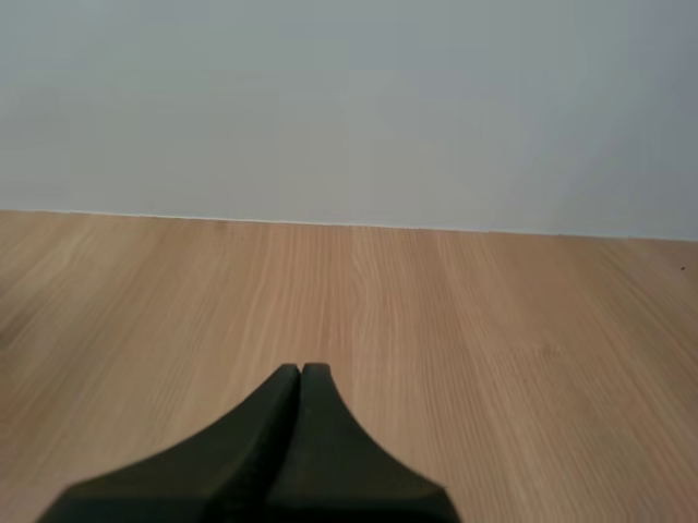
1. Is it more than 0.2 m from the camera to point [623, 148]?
yes
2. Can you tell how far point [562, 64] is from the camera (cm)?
34.7 cm
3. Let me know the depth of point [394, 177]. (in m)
0.406 m
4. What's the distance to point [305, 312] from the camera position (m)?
0.328 m
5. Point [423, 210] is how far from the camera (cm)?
42.9 cm
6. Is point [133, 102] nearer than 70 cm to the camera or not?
yes
